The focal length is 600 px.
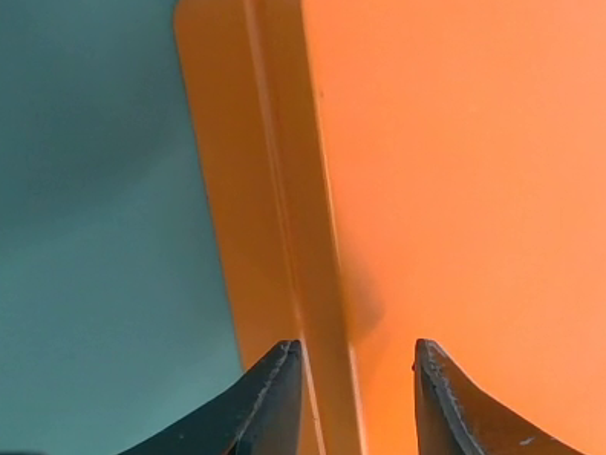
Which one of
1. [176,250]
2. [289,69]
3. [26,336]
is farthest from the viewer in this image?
[176,250]

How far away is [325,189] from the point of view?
5.91 inches

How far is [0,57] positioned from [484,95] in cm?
13.6

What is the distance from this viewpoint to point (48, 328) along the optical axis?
18.8cm

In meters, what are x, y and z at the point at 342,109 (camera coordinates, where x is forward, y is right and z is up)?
(0.151, 0.010, 0.029)

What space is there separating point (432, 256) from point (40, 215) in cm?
11.6

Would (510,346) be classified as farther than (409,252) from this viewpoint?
Yes

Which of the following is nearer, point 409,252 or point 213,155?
point 409,252

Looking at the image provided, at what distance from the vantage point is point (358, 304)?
0.16 metres

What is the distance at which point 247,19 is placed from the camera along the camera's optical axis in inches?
6.27

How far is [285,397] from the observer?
0.12 metres

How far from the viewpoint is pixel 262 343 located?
201 mm

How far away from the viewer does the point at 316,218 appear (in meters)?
0.16

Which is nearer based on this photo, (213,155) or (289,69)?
(289,69)

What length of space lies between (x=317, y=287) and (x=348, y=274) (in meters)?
0.01

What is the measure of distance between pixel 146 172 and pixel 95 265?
0.111 ft

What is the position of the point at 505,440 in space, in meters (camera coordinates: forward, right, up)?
(0.081, 0.029, -0.030)

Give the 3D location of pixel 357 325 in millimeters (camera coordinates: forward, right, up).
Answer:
(158, 15, -26)

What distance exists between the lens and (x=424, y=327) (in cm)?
17.1

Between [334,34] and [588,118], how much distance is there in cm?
10.6

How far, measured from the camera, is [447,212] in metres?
0.17

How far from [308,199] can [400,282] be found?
3.5 cm

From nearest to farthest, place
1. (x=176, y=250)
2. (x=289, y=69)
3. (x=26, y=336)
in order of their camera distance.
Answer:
(x=289, y=69)
(x=26, y=336)
(x=176, y=250)
